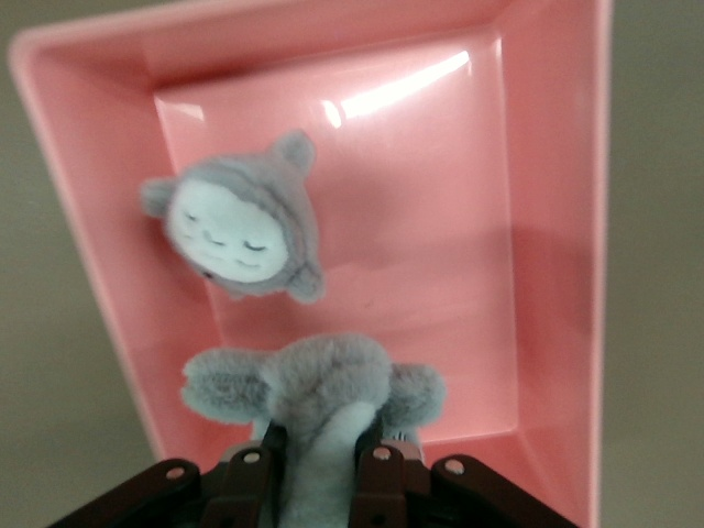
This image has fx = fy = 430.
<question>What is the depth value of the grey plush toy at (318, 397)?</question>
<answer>Measured from the camera, the grey plush toy at (318, 397) is 0.127 meters away.</answer>
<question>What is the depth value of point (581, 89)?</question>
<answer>Measured from the camera, point (581, 89) is 0.185 meters away.</answer>
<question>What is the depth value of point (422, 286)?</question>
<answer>Measured from the camera, point (422, 286) is 0.305 meters away.</answer>
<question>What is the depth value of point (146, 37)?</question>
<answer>Measured from the camera, point (146, 37) is 0.185 meters away.</answer>
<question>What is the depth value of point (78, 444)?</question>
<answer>Measured from the camera, point (78, 444) is 0.349 meters away.</answer>
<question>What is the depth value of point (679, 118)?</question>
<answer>Measured from the camera, point (679, 118) is 0.268 meters away.</answer>
